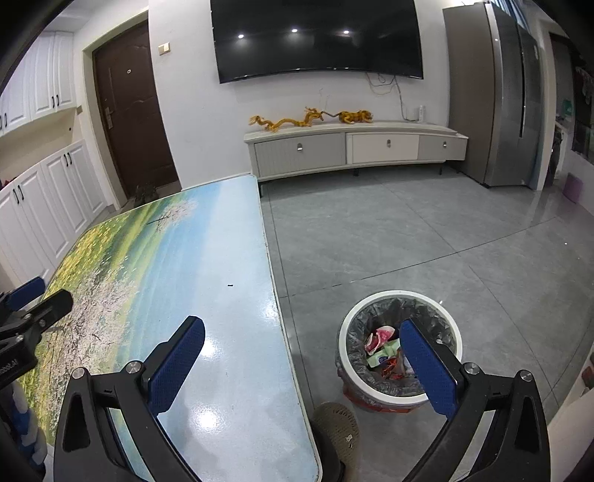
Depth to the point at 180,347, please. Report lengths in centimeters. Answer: 8.2 centimeters
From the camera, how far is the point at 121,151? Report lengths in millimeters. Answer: 1702 millimeters
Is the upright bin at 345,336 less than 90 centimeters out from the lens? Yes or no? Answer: yes
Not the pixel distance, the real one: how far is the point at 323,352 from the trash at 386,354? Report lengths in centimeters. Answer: 25.0 centimeters
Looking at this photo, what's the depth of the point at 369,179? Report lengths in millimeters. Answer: 1572 millimeters
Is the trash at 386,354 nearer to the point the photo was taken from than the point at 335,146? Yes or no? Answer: yes
